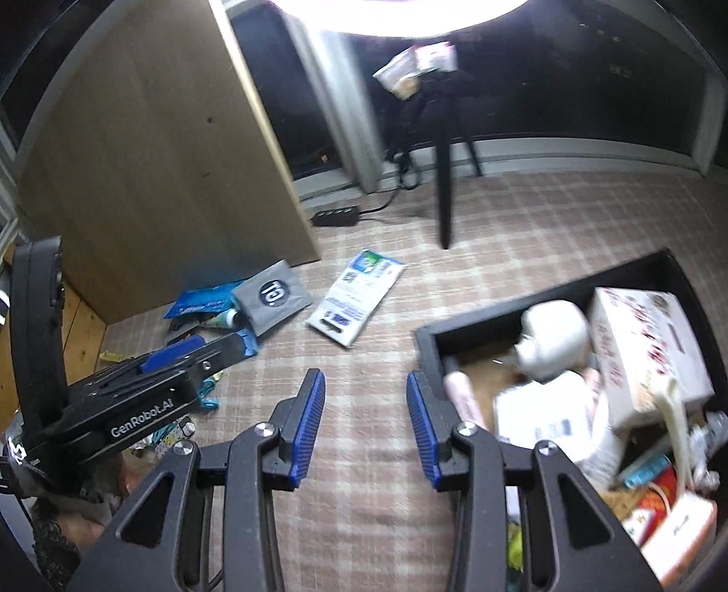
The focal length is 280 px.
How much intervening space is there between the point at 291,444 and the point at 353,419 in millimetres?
157

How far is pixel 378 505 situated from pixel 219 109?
14.41 inches

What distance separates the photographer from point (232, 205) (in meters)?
0.263

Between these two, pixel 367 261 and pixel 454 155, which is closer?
pixel 367 261

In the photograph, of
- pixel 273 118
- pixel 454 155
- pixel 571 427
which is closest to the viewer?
pixel 571 427

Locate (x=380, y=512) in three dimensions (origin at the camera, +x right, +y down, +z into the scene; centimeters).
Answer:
(1.2, 16.3, 17.2)

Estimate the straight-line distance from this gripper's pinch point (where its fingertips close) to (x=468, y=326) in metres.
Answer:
0.100

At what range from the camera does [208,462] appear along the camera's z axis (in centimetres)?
6.4

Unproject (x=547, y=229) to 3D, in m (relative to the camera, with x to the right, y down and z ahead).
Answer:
(0.209, -0.084, 0.262)

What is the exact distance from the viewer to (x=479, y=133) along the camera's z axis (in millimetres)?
333

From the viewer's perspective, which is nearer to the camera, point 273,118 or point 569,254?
point 569,254

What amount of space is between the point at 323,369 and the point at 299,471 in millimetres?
182

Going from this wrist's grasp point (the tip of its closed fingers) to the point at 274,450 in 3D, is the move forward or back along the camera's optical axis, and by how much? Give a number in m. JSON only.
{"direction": "back", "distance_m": 0.057}

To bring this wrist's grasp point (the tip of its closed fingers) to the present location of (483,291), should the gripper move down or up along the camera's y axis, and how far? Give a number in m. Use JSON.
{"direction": "up", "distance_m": 0.047}

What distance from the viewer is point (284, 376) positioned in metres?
0.256

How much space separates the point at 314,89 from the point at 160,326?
0.394 m

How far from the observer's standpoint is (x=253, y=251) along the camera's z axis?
0.309 meters

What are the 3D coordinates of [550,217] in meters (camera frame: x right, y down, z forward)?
(0.221, -0.101, 0.268)

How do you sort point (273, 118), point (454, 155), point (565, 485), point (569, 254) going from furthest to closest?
point (454, 155) → point (273, 118) → point (569, 254) → point (565, 485)

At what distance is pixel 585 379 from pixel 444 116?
255 millimetres

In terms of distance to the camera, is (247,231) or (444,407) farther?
(247,231)

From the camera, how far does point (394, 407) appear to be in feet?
0.708

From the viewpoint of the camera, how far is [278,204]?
26.7 centimetres

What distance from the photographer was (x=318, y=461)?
206 mm

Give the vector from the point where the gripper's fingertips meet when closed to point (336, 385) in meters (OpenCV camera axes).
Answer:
(-0.026, 0.036, 0.109)

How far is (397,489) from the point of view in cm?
18.0

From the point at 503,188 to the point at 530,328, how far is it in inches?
8.75
